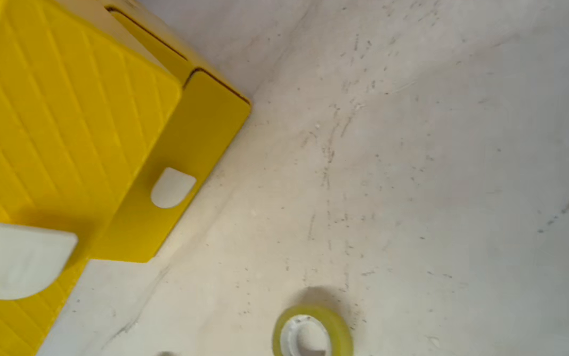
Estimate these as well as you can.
camera to the spot at <271, 267> longer than camera to the spot at <119, 164>? Answer in JSON.
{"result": true}
Give me the range from the camera to the spot at <525, 2>. (Unit: centimeters) Answer in JSON.
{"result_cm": 23.8}
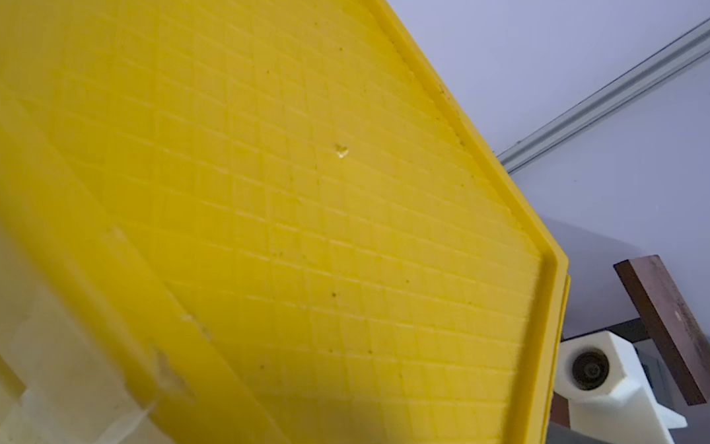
camera to the spot at <502, 189> longer than camera to the spot at <394, 405>? Answer in JSON.
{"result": true}
Give me the range from the camera to the spot at <477, 107>. (Unit: centimeters) Answer in JSON.
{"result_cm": 66.5}
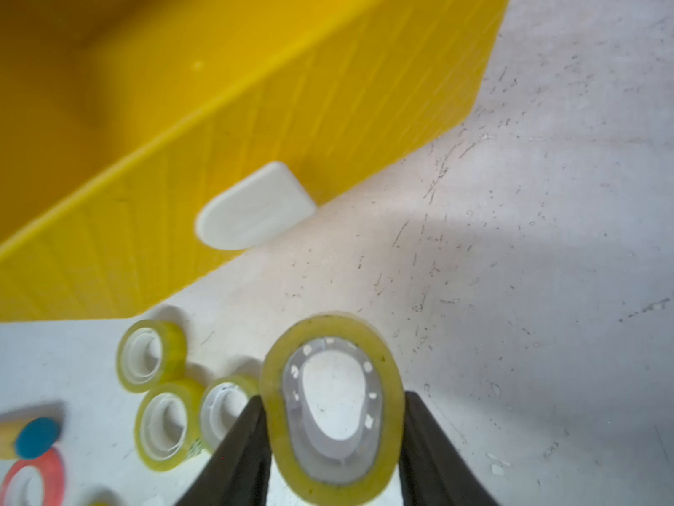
camera to the spot at <522, 76> longer than camera to the spot at <513, 466>? Answer in JSON.
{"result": true}
Give me the range from the camera to the spot at <145, 242>. (Unit: centimeters) Answer in JSON.
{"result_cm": 9.3}
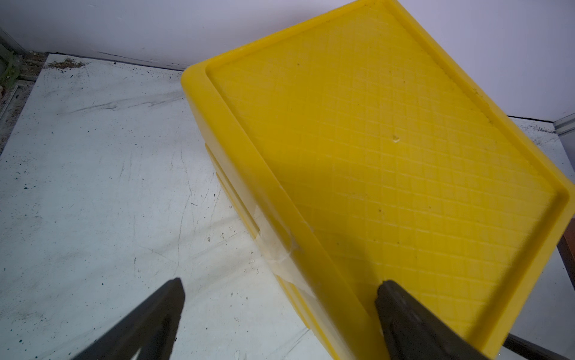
camera to the spot at <100, 81> longer than camera to the spot at <57, 273>? Answer in JSON.
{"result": true}
Give me the range from the camera to the spot at <316, 127>. (Unit: centimeters) Answer in JSON.
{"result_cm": 12.0}
